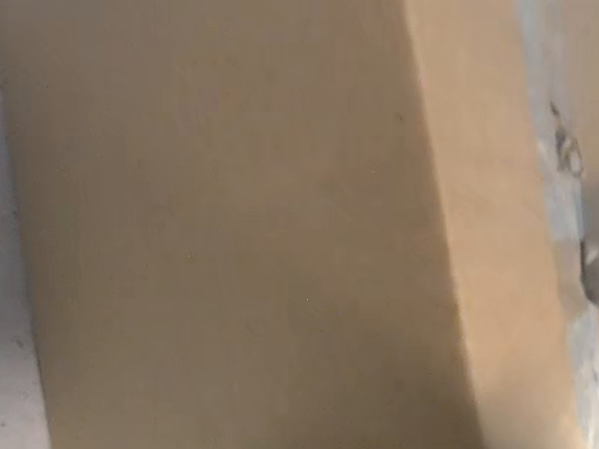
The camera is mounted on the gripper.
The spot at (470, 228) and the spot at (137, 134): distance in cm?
8 cm
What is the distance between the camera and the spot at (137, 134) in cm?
12 cm
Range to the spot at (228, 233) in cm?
10 cm
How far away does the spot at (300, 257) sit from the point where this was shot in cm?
8 cm
